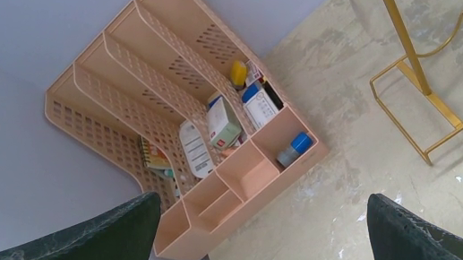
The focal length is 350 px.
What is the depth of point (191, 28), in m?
0.673
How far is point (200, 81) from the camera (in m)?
0.759
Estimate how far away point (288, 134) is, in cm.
59.2
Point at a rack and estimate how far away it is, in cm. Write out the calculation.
Pixel: (146, 76)
Edges: (103, 30), (255, 214)
Size in the image = sqrt((255 - 103)^2 + (214 - 30)^2) = 239 px
True size ≈ 41.6 cm
Depth = focal length * true size / size in the image = 350 * 41.6 / 239 = 60.9 cm
